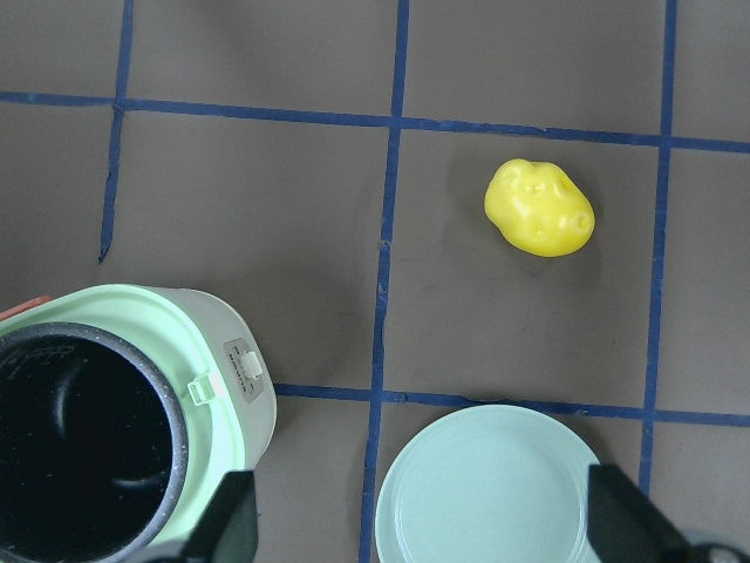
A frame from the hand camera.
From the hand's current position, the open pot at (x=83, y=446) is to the left.
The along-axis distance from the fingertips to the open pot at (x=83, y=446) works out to 247mm.
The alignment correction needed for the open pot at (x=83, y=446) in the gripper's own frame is 238mm to the left and 91mm down.
